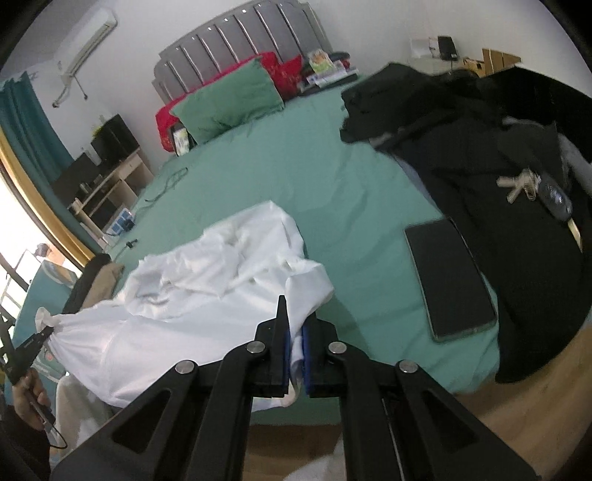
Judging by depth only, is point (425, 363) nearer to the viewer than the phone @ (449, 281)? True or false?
True.
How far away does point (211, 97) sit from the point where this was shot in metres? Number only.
1.02
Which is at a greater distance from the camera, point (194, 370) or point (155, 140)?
point (155, 140)
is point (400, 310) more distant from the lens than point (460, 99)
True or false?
False.
